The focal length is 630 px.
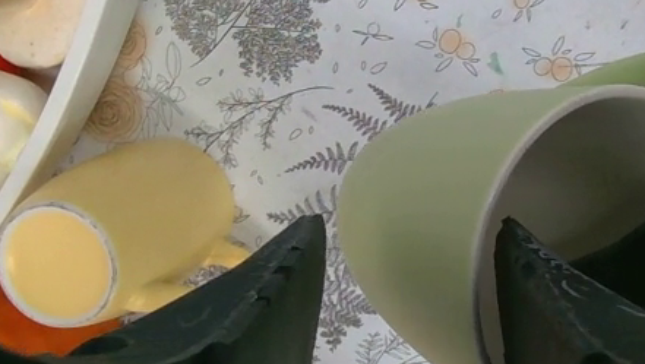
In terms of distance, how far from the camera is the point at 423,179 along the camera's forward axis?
0.15m

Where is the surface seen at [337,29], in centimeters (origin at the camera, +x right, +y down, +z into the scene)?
(0.9, -8.2, 33.9)

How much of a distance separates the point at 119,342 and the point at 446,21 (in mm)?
281

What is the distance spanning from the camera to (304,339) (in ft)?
0.41

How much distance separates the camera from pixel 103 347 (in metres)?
0.08

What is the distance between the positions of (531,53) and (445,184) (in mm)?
210

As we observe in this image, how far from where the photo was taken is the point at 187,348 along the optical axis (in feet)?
0.24

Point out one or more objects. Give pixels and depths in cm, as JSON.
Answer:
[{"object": "white dish", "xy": [107, 9], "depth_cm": 29.1}, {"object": "green mug", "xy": [436, 214], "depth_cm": 13.7}, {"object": "yellow mug", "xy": [136, 214], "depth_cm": 29.8}]

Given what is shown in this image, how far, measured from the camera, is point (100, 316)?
11.37 inches

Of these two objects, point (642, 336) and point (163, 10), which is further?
point (163, 10)

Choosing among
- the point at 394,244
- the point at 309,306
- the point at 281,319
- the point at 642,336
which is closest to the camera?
the point at 642,336

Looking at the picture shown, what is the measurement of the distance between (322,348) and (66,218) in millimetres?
170

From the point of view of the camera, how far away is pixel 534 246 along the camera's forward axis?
114 mm

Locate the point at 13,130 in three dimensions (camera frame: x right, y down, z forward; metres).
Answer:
(-0.141, -0.024, 0.312)

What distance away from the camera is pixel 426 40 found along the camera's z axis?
0.33 meters

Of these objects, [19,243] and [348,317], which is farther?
[348,317]

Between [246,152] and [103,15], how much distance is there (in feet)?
0.36

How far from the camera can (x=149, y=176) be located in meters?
0.32
